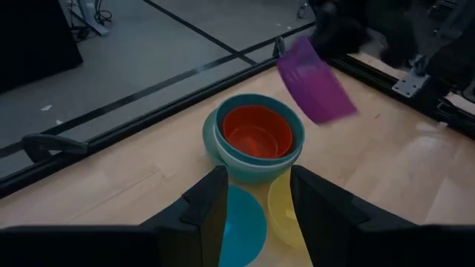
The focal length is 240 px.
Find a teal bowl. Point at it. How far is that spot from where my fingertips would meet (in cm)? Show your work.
Where the fingertips would meet: at (261, 177), depth ~ 11.0 cm
Teal bowl: at (245, 99), depth ~ 43.3 cm
Ahead = object depth - fingertip depth = 43.3 - 11.0 = 32.3 cm
Right of the fingertips ~ 0.1 cm
Down from the fingertips ~ -8.4 cm
Distance = sqrt(ahead**2 + right**2 + down**2) = sqrt(32.3**2 + 0.1**2 + (-8.4)**2) = 33.4 cm
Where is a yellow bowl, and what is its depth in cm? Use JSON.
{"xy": [284, 223], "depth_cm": 37.8}
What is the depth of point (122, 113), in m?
1.588
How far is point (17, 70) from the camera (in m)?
1.548
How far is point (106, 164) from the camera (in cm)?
41.9
